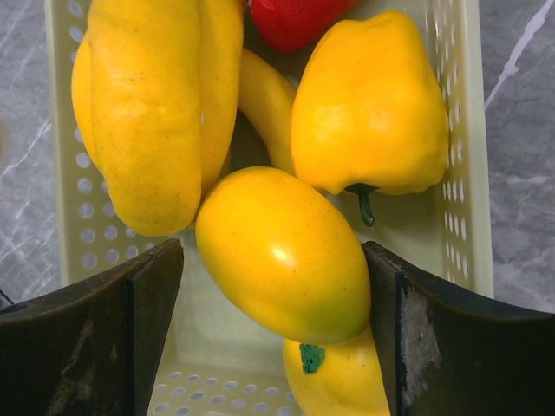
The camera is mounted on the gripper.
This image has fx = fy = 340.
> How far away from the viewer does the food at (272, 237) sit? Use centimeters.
12.0 cm
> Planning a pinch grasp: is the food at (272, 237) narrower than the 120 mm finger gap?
yes
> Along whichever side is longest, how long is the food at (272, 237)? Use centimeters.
8.2 cm
